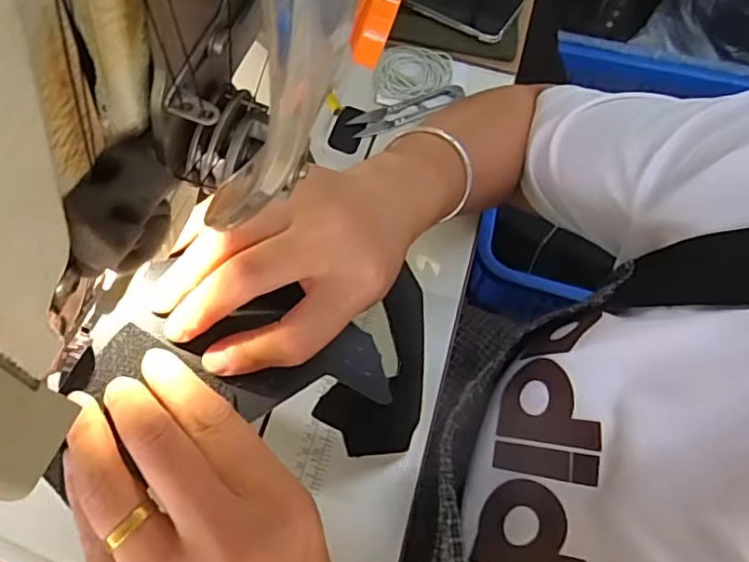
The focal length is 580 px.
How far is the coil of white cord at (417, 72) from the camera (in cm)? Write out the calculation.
Edges: (373, 75), (453, 75)
Actual size ≈ 8.0 cm
Size in the image = 453 - 373 = 80 px
Distance = focal length * actual size / size in the image = 580 * 8.0 / 80 = 58.0 cm
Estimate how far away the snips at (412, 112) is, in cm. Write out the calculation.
Edges: (348, 127), (464, 90)
Actual size ≈ 11.6 cm
Size in the image = sqrt((464 - 348)^2 + (127 - 90)^2) = 122 px
Distance = focal length * actual size / size in the image = 580 * 11.6 / 122 = 55.1 cm
